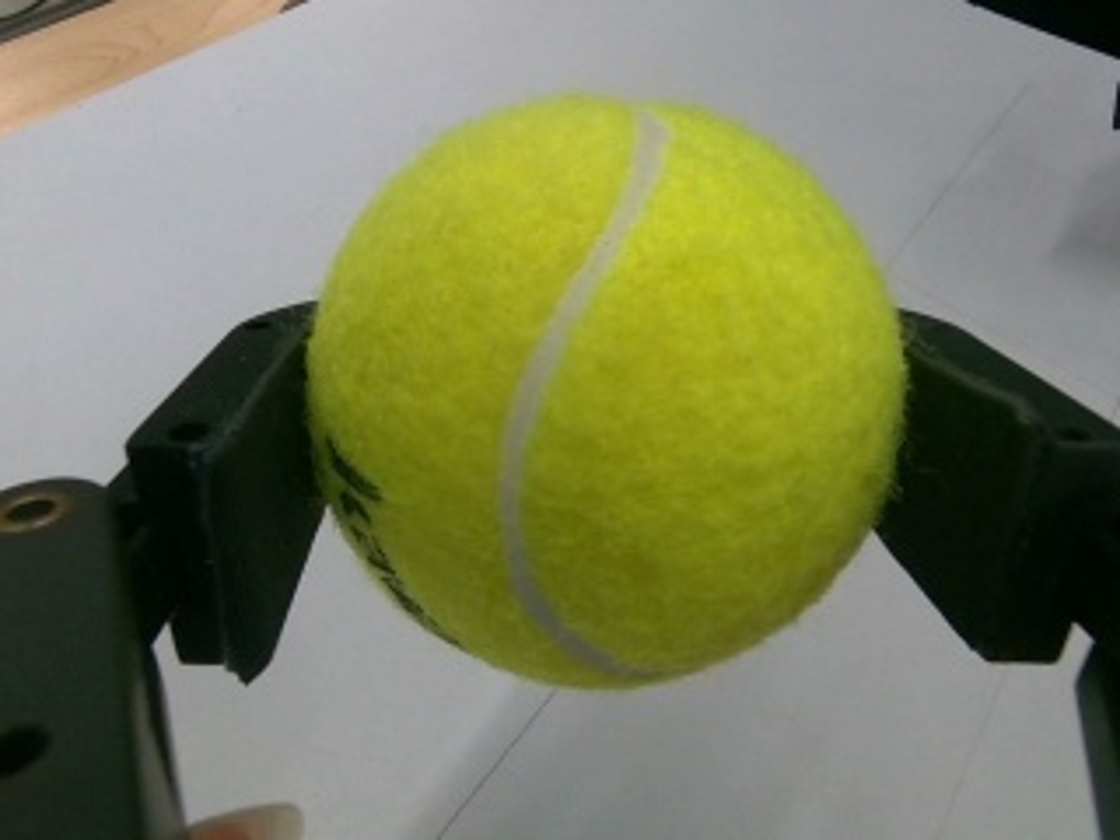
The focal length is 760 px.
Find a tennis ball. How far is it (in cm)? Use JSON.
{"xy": [607, 362], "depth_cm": 5.6}
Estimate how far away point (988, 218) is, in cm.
32.3
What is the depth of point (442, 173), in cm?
6.4
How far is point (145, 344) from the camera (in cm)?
24.3
